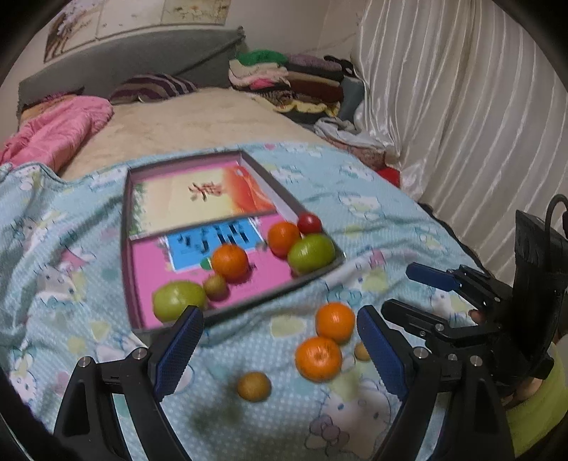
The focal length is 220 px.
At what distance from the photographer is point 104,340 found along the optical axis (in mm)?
138

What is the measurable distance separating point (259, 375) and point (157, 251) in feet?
0.582

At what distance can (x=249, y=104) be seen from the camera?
927mm

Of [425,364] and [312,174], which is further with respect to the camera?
[312,174]

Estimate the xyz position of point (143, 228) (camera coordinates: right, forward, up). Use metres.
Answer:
(-0.173, 0.233, 0.024)

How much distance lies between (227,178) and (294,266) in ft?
0.696

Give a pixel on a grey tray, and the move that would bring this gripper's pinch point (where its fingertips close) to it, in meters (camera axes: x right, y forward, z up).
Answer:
[277, 291], offset (-0.004, 0.061, -0.004)

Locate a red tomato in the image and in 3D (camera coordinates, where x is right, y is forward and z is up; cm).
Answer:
[309, 222], at (3.2, 25.1, 2.9)

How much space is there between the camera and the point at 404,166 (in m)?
1.309

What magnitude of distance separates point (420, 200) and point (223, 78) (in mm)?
1867

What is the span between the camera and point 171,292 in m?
0.161

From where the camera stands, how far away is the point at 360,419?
139 mm

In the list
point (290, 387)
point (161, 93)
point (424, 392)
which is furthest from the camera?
point (161, 93)

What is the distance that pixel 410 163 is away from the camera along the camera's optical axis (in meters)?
1.257

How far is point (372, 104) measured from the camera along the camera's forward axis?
54.67 inches

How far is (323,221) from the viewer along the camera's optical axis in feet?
1.032

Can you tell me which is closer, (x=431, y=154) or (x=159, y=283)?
(x=159, y=283)

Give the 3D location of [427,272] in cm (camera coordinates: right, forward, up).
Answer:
(14.4, 18.1, -2.4)

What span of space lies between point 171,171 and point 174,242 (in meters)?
0.174
